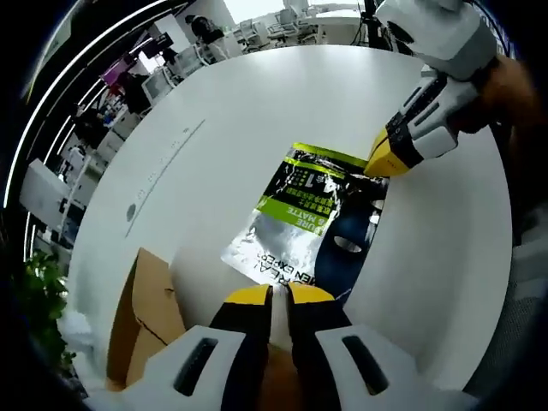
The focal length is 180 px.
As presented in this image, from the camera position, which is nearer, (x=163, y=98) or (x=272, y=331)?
(x=272, y=331)

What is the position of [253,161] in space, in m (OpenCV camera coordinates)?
(-0.035, -0.054, 0.226)

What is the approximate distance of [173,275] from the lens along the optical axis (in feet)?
0.603

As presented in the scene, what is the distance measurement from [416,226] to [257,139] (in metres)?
0.224

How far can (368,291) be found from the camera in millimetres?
124

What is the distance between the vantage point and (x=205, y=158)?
26.0 centimetres

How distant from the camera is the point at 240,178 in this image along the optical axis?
21.8 cm

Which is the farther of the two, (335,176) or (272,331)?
(335,176)

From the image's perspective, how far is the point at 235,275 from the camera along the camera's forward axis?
16.5 centimetres

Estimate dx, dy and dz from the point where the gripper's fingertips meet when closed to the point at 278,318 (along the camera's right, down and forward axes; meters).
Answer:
(0.001, 0.050, 0.011)

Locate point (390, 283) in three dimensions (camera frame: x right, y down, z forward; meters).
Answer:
(0.093, 0.067, 0.121)

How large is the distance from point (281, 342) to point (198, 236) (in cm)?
14.8

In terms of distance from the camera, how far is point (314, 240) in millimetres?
158

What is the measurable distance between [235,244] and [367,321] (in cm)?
14.6

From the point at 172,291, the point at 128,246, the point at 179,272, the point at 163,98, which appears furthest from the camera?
the point at 163,98

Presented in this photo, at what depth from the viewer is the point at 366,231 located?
0.146 m

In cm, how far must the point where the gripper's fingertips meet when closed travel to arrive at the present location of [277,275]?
3.2

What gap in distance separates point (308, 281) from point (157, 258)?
0.537ft

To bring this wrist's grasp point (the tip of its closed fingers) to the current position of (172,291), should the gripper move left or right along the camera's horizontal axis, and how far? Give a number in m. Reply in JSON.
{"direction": "left", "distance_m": 0.089}

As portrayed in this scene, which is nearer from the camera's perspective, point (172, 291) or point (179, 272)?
point (172, 291)

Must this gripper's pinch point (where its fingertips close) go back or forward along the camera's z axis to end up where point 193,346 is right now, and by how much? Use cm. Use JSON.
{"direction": "back", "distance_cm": 8.0}

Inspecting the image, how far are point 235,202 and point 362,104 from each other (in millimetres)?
230

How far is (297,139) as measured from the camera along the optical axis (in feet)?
0.723

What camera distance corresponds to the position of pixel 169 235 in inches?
8.43

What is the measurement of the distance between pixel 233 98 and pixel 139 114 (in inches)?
94.24

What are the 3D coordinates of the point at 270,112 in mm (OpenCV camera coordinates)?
(-16, -147, 267)

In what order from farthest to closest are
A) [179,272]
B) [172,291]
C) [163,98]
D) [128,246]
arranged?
[163,98], [128,246], [179,272], [172,291]
